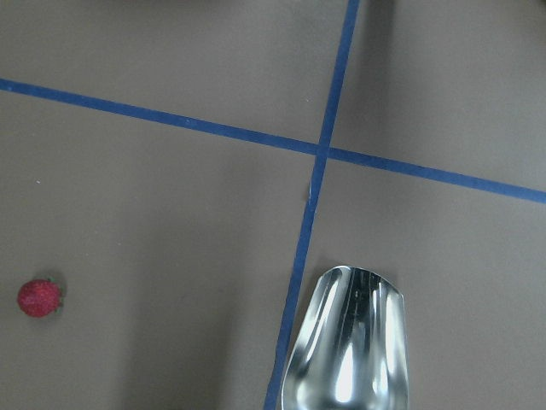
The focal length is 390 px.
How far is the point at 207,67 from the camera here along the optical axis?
35.8 centimetres

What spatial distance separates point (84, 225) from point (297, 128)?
0.682ft

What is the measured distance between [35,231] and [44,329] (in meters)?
0.09

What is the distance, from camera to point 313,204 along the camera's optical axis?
0.35 meters

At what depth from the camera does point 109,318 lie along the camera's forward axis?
0.34m

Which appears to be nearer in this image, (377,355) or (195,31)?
(377,355)

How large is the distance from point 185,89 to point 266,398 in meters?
0.28

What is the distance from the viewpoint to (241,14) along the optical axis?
14.22 inches

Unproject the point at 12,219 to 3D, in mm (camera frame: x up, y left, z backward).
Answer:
(-14, 232, -349)

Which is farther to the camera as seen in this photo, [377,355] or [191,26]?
[191,26]

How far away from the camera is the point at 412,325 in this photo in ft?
1.13

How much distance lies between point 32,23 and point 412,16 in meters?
0.35

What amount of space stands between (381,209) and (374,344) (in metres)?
0.11

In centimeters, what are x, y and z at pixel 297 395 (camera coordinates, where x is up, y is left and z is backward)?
(-15.6, -1.9, -32.2)

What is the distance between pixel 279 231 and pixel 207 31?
0.19 m

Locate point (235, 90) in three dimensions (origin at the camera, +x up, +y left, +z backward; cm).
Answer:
(10.2, 3.5, -35.6)

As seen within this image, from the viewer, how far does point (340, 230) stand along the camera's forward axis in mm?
349

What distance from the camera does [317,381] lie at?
32.1cm

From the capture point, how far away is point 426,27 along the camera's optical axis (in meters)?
0.36

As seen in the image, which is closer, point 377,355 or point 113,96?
point 377,355

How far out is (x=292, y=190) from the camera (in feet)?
1.15
